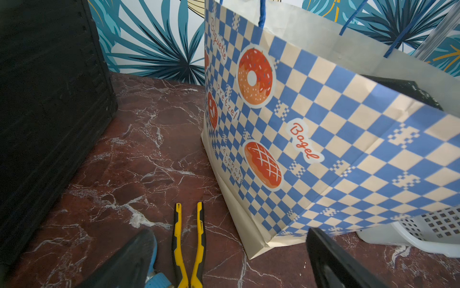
How far vertically does the black case at <50, 99> sit from the gripper's forward line, in the gripper's own frame (cm)? Round it.
up 4

In gripper-forward terms, how far away is the pliers at <201, 239> from the tips (cm)? Round it. Digits only.
10

How far apart sideways are the gripper tips and the pliers at <201, 239>, and in what direction (cm)? Round it.
left 4

Is the black case at <50, 99> rightward of where the gripper currently is? Return a boolean.
False

Looking at the wrist feed, should the fingers be moved up or down to point at the pliers at <201, 239>?
down

Estimate how much forward motion is left before the fingertips come level with the black case at <50, 99>. (in cm) Round it. Digits only.
16

